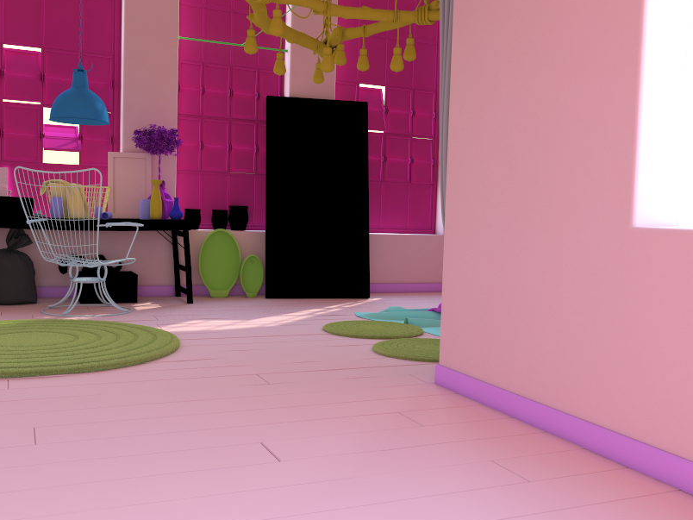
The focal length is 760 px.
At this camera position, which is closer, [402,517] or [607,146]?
[402,517]

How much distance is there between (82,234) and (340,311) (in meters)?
2.75

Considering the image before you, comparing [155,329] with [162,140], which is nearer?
[155,329]

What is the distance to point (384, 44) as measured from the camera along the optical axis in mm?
9170

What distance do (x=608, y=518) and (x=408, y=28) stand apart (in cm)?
776

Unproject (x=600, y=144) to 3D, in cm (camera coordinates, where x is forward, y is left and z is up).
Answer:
(310, -104, 47)

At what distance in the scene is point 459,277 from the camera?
4079mm

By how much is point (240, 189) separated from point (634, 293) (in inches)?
243

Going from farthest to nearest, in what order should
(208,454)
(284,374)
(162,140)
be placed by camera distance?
(162,140) → (284,374) → (208,454)

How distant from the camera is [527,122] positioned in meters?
3.55

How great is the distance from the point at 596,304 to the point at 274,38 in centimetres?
640

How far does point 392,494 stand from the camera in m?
2.58

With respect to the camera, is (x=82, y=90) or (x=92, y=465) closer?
(x=92, y=465)

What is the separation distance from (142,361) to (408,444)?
2097 millimetres

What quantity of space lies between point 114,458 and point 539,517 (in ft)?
5.09

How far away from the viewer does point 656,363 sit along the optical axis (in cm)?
282

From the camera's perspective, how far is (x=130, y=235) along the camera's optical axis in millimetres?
7940

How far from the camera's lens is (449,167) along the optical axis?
4182 mm

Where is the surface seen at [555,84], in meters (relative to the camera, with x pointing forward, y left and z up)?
(3.36, -0.92, 0.77)

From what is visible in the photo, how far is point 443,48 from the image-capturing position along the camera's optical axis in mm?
4412

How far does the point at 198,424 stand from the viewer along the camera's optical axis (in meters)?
3.35

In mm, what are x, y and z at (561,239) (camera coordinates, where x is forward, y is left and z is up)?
(3317, -939, 90)

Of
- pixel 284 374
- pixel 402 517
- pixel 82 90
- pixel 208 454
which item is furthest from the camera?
pixel 82 90
